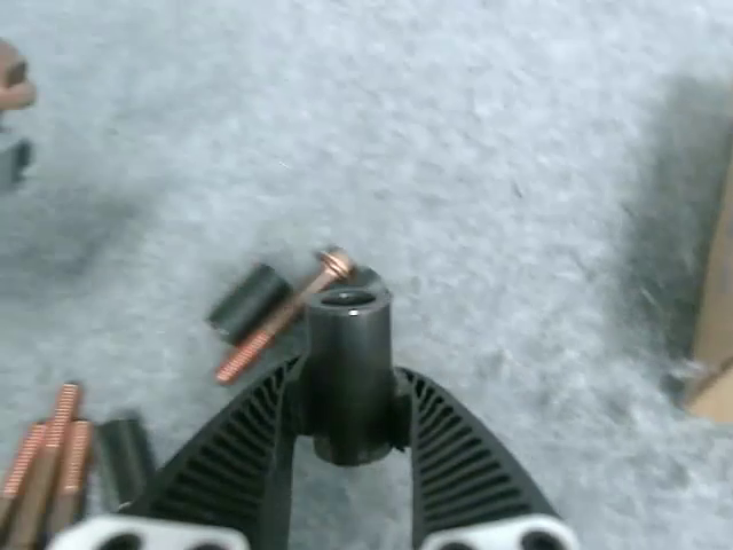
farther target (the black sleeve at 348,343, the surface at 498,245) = The surface at 498,245.
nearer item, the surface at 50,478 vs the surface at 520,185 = The surface at 50,478.
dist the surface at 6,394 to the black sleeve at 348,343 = 20.1cm.
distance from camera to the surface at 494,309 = 20.9cm.
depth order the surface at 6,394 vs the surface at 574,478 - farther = The surface at 6,394.
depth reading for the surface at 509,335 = 20.2cm.
